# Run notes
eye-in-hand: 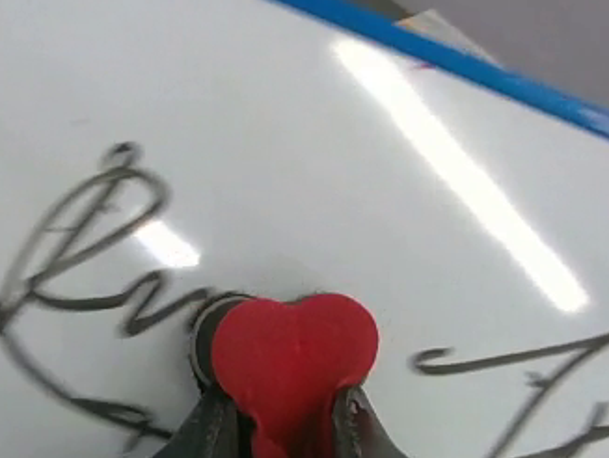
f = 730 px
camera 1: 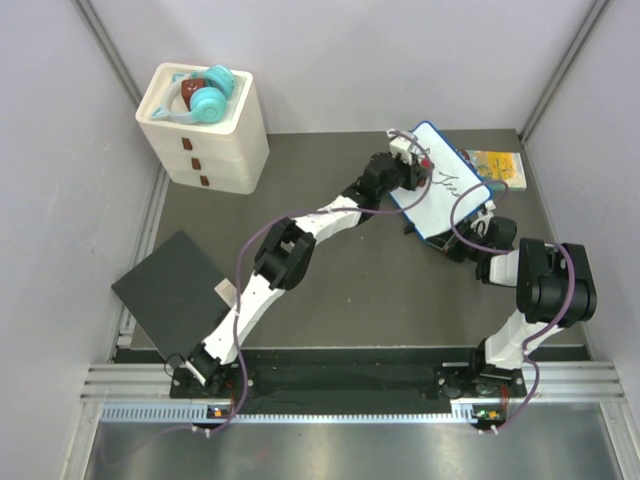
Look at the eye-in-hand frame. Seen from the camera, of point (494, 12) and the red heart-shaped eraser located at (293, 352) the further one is point (494, 12).
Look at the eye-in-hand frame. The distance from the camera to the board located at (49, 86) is 6.1 in.
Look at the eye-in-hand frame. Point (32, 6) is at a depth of 6.2 in.
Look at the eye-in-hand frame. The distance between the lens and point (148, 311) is 5.8 in.
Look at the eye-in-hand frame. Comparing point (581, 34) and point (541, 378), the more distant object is point (581, 34).
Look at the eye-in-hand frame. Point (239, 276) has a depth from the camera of 6.0 in.
